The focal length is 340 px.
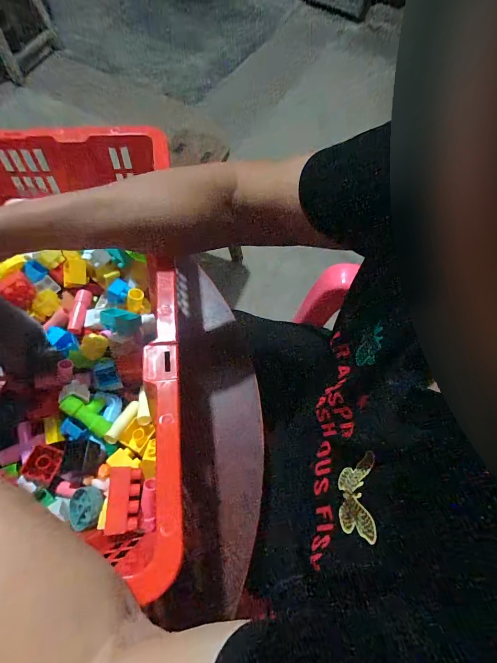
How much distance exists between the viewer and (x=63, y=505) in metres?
0.339

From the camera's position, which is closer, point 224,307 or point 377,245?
point 377,245

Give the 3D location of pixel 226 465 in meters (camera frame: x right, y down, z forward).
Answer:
(-0.026, 0.158, 0.398)

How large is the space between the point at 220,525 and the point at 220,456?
71 millimetres

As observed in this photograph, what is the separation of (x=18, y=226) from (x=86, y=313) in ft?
0.540

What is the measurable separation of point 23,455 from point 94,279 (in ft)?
0.722

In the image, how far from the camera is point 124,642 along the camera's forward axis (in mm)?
168

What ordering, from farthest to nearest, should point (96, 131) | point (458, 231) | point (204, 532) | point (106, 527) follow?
point (96, 131) > point (204, 532) > point (106, 527) > point (458, 231)

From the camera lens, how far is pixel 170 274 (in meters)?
0.324

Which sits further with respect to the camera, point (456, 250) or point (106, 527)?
point (106, 527)

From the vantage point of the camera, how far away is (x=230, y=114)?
0.443 meters

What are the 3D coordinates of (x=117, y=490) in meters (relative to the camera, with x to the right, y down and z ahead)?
(-0.125, 0.152, 0.323)

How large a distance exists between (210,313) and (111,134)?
0.250 meters

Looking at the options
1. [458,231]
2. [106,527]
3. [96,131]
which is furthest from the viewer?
[96,131]

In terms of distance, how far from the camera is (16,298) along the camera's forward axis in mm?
405

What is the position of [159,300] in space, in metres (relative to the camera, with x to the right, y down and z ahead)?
(-0.088, -0.031, 0.334)

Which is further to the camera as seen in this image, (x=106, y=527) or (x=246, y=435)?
(x=246, y=435)

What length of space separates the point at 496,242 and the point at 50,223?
0.347m

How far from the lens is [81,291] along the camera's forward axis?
427 mm

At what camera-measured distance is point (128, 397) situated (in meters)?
0.411

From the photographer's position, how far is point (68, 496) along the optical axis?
0.359 meters

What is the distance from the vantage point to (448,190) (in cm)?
24.9

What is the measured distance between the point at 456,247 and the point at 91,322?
39.0 cm
